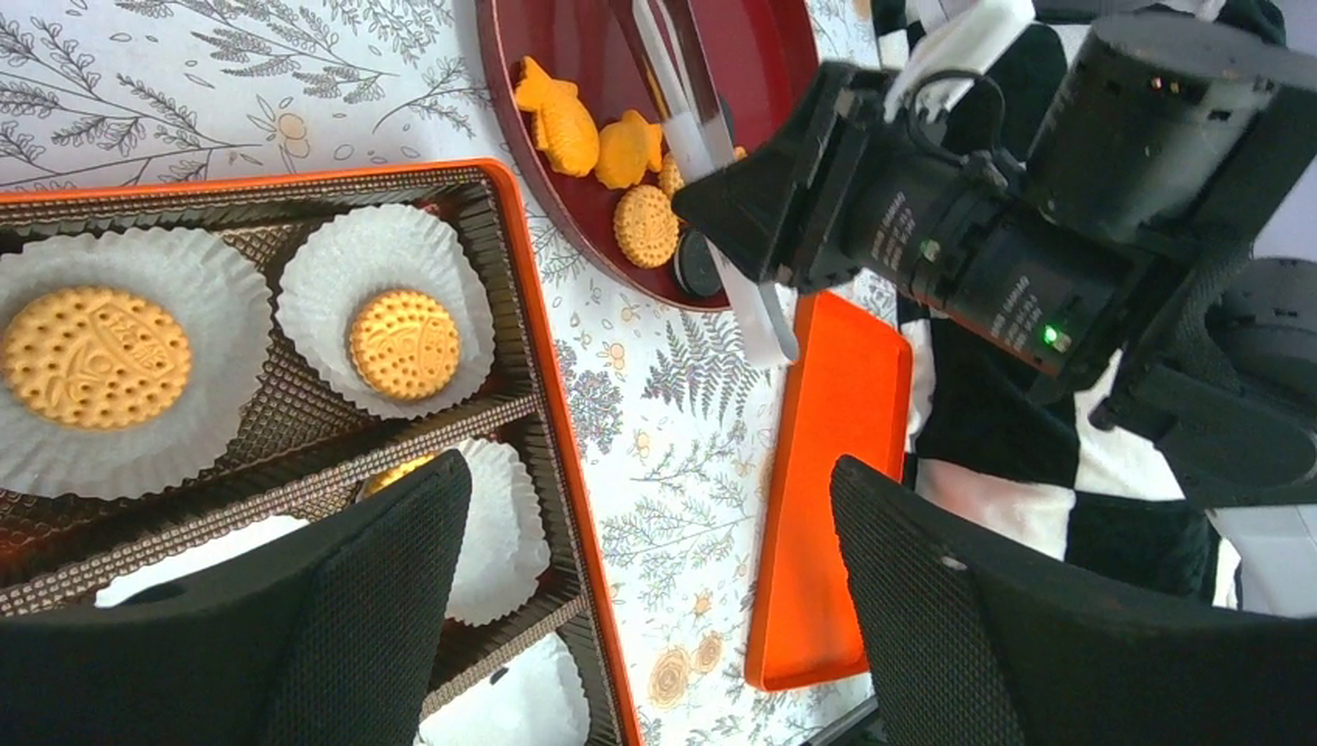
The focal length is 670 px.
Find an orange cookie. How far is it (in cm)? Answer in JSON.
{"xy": [646, 229], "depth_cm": 39.9}
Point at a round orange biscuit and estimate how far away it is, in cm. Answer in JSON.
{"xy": [404, 341], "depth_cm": 28.9}
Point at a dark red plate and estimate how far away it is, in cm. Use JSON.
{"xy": [757, 31], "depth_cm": 49.5}
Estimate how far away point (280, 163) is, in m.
0.27
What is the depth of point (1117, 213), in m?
0.21
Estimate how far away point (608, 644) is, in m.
0.34
